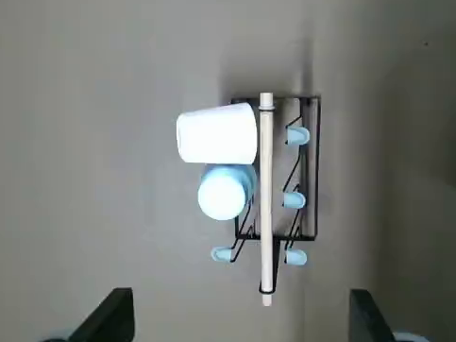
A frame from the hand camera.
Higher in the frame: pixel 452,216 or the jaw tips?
pixel 452,216

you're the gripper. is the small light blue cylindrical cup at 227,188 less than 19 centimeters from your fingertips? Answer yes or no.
no

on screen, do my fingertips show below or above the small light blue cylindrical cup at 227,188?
below

